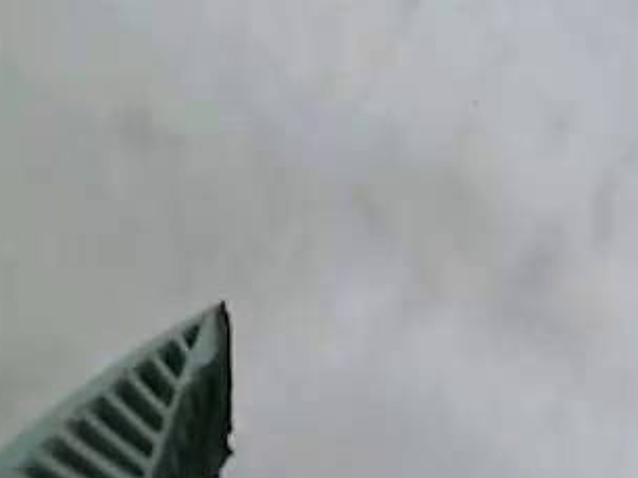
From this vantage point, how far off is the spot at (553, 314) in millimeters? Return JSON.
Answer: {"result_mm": 159}
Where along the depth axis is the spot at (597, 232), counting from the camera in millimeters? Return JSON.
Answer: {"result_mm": 159}
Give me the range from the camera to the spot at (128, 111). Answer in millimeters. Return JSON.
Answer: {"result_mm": 164}
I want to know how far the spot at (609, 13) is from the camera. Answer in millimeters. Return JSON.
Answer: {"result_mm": 160}
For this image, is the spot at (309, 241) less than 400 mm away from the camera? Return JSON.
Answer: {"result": true}
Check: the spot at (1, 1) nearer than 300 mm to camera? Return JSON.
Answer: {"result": true}
